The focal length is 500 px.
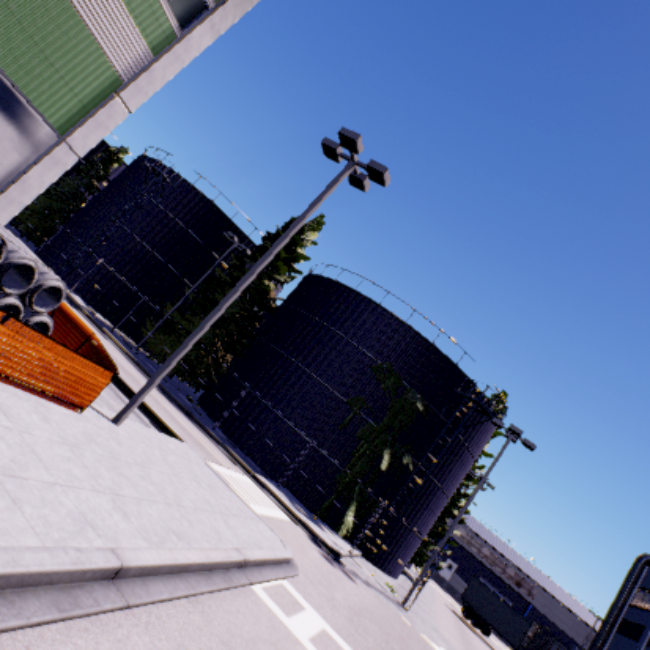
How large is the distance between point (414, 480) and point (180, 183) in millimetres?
28460

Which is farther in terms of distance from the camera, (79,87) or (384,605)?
(384,605)

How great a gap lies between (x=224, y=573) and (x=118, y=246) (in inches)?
1322

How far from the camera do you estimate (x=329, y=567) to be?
20561 mm

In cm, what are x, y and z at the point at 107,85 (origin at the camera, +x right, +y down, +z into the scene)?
(-764, -845, 1680)

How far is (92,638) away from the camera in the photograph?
228 inches

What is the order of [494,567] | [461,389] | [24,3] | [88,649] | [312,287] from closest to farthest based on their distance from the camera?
1. [88,649]
2. [24,3]
3. [461,389]
4. [312,287]
5. [494,567]

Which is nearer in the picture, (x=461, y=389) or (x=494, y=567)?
(x=461, y=389)

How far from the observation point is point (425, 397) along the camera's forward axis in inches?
1243

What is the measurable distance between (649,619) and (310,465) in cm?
3697

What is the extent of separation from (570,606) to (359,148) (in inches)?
3187

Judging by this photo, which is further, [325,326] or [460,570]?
[460,570]

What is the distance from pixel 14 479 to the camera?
6.71m

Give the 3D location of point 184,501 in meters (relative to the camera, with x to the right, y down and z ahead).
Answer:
(-3.14, 3.86, 11.84)

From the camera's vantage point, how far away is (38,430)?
28.6 ft

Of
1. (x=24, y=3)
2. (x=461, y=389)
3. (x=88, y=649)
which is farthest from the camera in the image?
(x=461, y=389)

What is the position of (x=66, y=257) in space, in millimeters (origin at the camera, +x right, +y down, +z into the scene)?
(-20231, -5493, 39059)

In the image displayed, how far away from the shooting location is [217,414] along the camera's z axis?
33003 mm

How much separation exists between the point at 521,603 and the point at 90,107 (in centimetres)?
8261

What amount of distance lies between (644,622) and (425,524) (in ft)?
91.4

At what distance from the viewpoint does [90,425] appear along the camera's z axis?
36.8 feet

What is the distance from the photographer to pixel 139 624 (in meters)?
6.75

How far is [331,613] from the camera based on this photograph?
14666 millimetres
